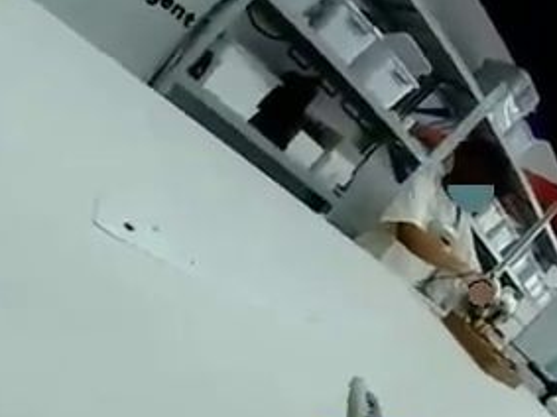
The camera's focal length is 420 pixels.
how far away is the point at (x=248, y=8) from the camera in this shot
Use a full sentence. The camera's distance to the point at (x=248, y=8) comes out to 2.32 metres.
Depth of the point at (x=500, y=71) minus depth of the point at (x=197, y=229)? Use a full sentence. Along the optical axis, the point at (x=500, y=71) is offset behind the point at (x=197, y=229) by 2.13 metres.
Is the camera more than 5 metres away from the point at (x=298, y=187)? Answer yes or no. no
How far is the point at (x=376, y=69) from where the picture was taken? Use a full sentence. The range from the camera to the point at (x=376, y=69) is 2.08 metres.
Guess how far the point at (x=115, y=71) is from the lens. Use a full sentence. From where the picture was taken, the point at (x=115, y=71) is about 0.70 metres away.
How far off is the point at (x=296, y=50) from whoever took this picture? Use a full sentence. Measured from the camera, the point at (x=296, y=50) is 2.53 metres away.
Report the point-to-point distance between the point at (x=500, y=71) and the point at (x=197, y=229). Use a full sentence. Measured point to point, the point at (x=500, y=71) and the point at (x=197, y=229) are 2.87 metres apart.
